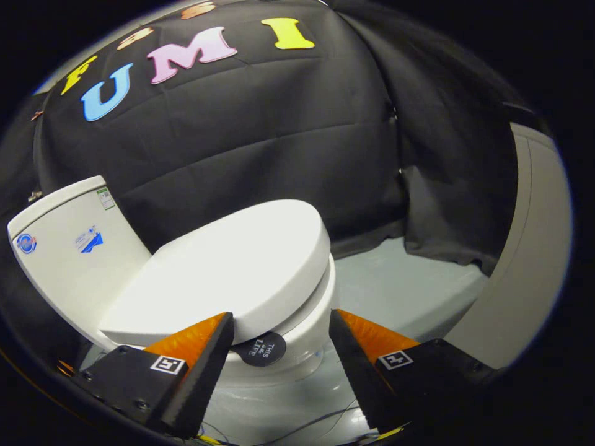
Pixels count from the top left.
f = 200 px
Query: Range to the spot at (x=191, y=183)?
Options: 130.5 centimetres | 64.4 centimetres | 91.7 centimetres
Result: 64.4 centimetres
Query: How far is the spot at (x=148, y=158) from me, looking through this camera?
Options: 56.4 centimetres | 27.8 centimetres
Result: 56.4 centimetres
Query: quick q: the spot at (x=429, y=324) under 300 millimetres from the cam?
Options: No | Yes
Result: No
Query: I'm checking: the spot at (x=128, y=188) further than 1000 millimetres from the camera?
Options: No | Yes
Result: No
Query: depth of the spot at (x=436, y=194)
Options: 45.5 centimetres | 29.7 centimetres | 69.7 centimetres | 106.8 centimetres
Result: 69.7 centimetres
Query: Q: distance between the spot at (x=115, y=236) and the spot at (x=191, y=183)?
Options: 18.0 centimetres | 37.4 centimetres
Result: 37.4 centimetres
